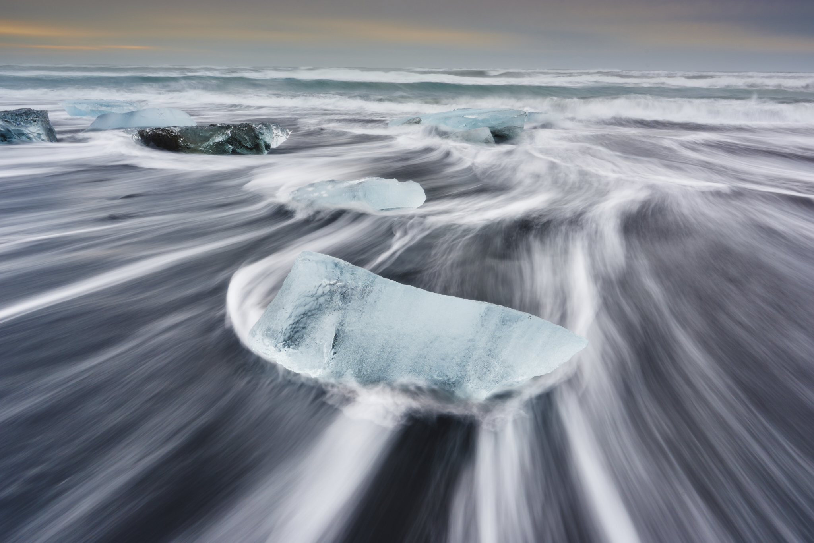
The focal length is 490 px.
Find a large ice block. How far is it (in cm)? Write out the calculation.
Location: (402, 335)
Endpoints: (263, 315), (570, 356)
Span in pixels = √((570 - 263)² + (356 - 315)²) = 310 px
True span ≈ 100.0 cm
Depth = focal length × true span / span in pixels = 490 × 100.0 / 310 = 158.1 cm
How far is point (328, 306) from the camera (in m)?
1.62
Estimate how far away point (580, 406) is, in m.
1.59
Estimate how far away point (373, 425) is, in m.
1.53
